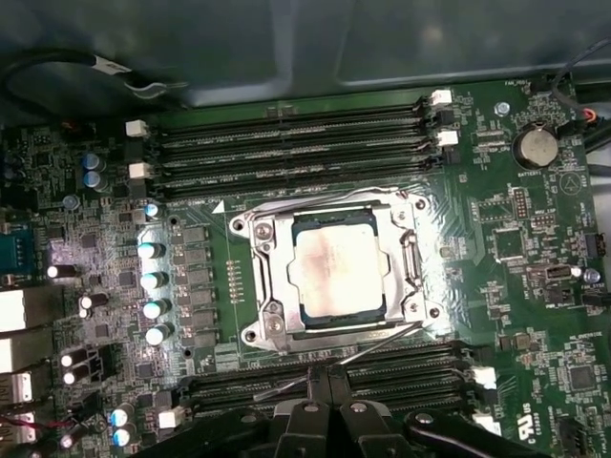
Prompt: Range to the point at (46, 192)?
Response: 190mm

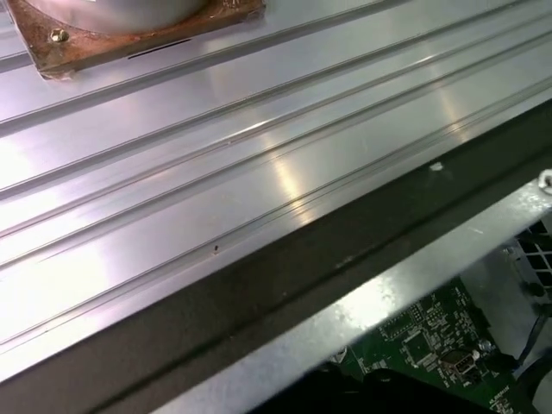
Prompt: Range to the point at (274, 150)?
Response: 242mm

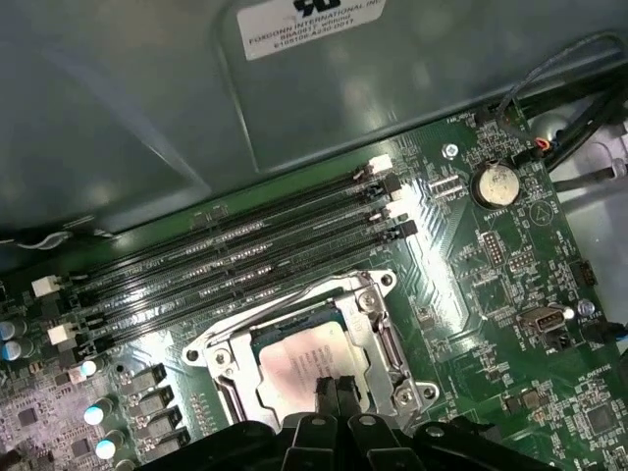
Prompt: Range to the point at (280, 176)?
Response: 182mm

